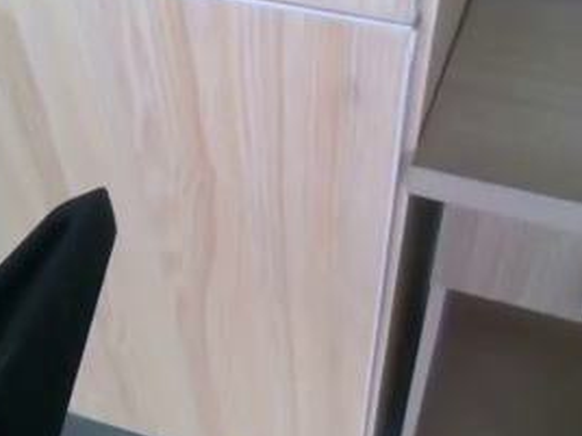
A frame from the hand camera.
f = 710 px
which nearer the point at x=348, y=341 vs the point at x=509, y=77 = point at x=509, y=77
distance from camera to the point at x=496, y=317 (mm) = 1042
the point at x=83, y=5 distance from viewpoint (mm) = 489
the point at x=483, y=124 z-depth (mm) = 525
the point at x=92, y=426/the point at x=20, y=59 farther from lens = point at x=92, y=426
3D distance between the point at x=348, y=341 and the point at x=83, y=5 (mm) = 372
